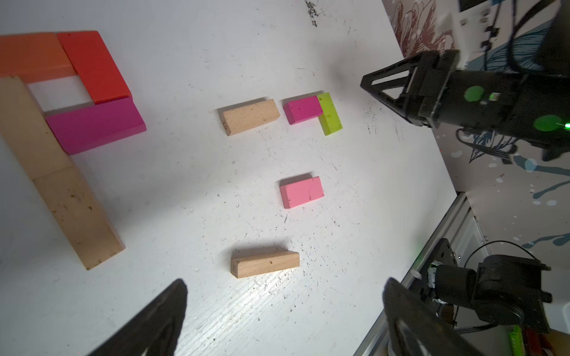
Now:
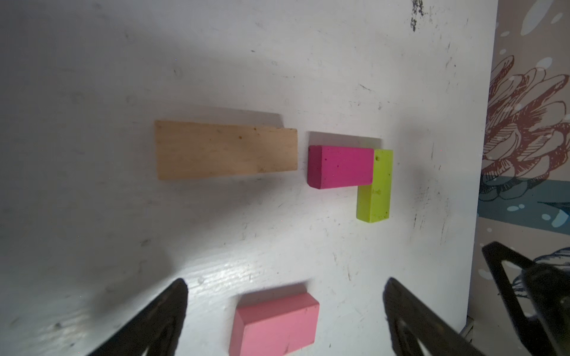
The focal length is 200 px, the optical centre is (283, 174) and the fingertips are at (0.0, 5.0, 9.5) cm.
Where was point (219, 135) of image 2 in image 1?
[244, 110]
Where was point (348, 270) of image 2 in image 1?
[333, 165]
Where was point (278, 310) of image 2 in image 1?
[298, 181]
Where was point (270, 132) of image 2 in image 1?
[262, 103]
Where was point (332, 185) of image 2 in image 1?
[301, 119]
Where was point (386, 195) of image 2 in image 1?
[335, 116]
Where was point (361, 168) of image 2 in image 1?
[313, 106]
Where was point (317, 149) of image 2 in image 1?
[286, 104]
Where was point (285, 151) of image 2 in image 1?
[272, 109]
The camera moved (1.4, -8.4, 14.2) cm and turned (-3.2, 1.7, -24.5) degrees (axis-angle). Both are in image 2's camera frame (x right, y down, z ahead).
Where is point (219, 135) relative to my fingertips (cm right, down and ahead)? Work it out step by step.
Match in image 1: (244, 110)
Lens distortion: small, but non-square pixels can throw off triangulation
Depth: about 10.0 cm
Right of the camera = (x - centre x) * depth / focal length = (219 - 283) * 10.0 / 200 = -3.2 cm
Down from the camera = (y - centre y) * depth / focal length = (135 - 174) * 10.0 / 200 = -1.9 cm
From the fingertips = (right, down, depth) - fingertips = (-3.2, -1.9, 10.0) - (0.0, 5.0, 9.5) = (-3.2, -6.9, 0.5) cm
Between the fingers? no
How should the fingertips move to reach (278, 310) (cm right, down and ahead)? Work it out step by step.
Match in image 1: (298, 181)
Lens distortion: small
Without the rotation = (298, 181) rotated by (3.2, -1.7, 24.5) degrees = (290, 174)
Shift in y = 174 - 310 = -136 px
Pixels from centre = 174 - 174 = 0 px
Depth = (focal length * move down - pixels from centre * move ahead) / shift = (200 * (-8.4) - 0 * 14.2) / (-136) = (-1680 - 0) / (-136) = -1680 / (-136) = 12.4 cm
Right of the camera: about -0.3 cm
Down from the camera: about 7.9 cm
From the fingertips = (right, down, depth) - fingertips = (-0.3, 7.9, 12.4) - (0.0, 5.0, 9.5) = (-0.3, 2.9, 2.9) cm
Between the fingers? no
